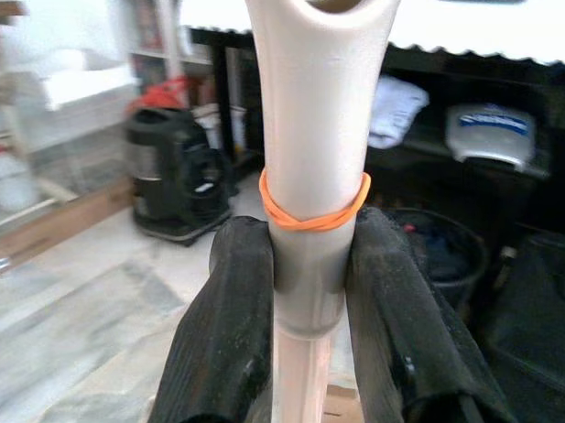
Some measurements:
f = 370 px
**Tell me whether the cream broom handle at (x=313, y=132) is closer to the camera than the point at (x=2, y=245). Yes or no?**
yes

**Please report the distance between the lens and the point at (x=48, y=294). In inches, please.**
43 in

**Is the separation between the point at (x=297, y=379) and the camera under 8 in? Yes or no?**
yes

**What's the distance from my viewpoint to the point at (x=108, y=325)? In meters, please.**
1.01 m

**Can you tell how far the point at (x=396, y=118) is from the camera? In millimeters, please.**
923 mm

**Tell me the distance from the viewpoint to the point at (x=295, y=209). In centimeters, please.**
7 cm

